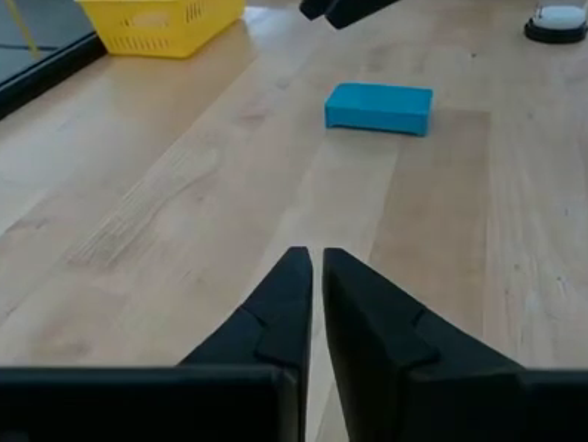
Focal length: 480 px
Let me know the length of the flat blue rectangle seen at (379, 109). Tell me briefly.
It's 6.3 cm long.
Guess how far the flat blue rectangle seen at (379, 109) is from the lens. Tell me briefly.
Looks like 28.8 cm.
